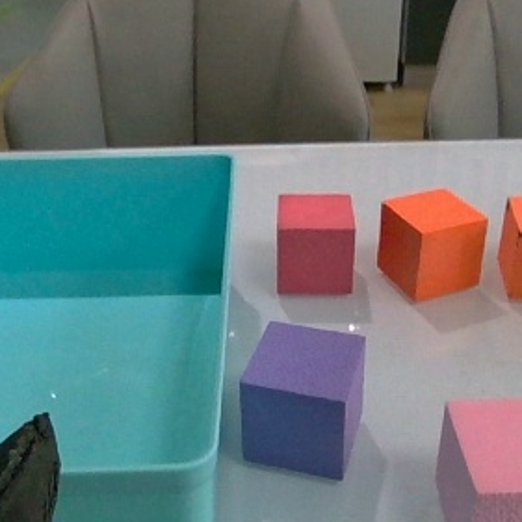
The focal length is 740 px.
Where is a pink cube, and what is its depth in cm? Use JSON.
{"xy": [316, 223], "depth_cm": 55.3}
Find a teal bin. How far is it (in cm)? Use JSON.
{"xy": [15, 288], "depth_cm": 58.9}
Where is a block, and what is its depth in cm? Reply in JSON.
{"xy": [519, 482], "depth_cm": 33.3}
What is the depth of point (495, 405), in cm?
37.6
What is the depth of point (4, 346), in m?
0.528
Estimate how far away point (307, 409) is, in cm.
39.1
